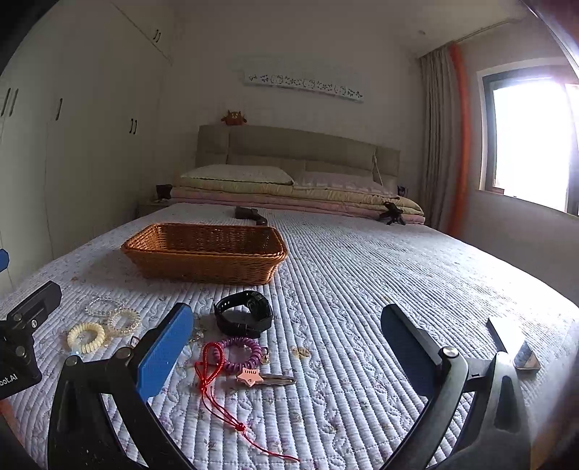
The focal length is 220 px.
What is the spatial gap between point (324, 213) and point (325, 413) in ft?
4.06

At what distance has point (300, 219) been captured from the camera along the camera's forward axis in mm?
1029

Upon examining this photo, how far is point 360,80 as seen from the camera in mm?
1767

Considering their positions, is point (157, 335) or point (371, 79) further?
point (371, 79)

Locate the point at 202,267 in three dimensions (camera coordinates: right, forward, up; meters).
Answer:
(-0.136, 0.330, -0.042)

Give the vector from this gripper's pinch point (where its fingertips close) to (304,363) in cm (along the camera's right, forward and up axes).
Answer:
(1.5, 8.0, -9.3)

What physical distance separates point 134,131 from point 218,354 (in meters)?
1.95

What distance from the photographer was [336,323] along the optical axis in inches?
11.30

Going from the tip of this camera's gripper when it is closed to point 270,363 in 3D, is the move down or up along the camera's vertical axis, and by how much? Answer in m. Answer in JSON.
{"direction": "down", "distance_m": 0.091}

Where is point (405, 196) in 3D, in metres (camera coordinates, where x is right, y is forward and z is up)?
(1.271, 2.145, 0.477)

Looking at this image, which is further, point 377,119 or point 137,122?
point 377,119

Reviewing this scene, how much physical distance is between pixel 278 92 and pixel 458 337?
2.20 m

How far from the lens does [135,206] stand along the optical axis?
1.60 m

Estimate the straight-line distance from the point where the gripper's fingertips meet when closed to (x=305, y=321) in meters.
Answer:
0.17

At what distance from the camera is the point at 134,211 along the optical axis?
1582 millimetres

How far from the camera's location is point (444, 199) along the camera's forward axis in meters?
1.73

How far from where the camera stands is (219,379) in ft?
0.57

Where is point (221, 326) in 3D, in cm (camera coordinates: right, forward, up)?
(-8.0, 24.3, -10.2)

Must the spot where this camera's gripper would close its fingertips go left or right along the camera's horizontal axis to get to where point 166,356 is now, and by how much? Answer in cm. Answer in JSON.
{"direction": "left", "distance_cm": 5.0}

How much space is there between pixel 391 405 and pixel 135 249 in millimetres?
391

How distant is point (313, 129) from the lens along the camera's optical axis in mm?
1890

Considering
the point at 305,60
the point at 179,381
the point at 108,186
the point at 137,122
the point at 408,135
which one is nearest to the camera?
the point at 179,381

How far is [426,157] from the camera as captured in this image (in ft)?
6.44

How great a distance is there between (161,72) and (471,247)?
2.84 meters

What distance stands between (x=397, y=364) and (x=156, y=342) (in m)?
0.25

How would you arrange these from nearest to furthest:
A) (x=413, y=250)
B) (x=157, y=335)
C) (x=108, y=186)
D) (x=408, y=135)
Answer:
(x=157, y=335) < (x=413, y=250) < (x=108, y=186) < (x=408, y=135)

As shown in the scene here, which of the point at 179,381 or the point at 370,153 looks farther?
the point at 370,153
